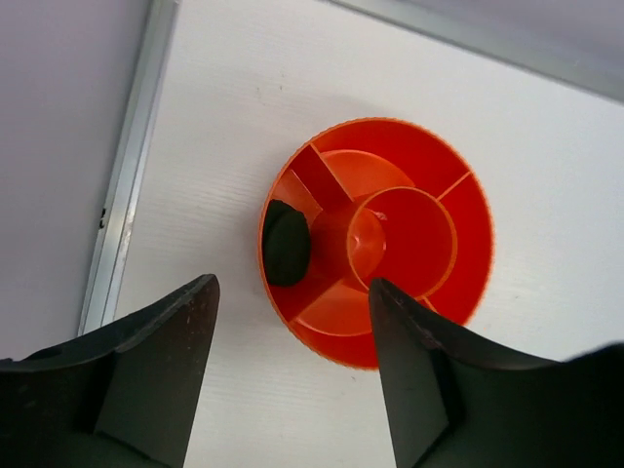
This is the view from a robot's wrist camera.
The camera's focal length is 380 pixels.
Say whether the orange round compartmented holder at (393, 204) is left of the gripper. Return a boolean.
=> False
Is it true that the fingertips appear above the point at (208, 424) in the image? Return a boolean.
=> True.
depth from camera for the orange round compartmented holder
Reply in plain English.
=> It's roughly 23.4 centimeters from the lens.
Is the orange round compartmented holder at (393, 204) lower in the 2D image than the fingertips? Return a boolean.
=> False.
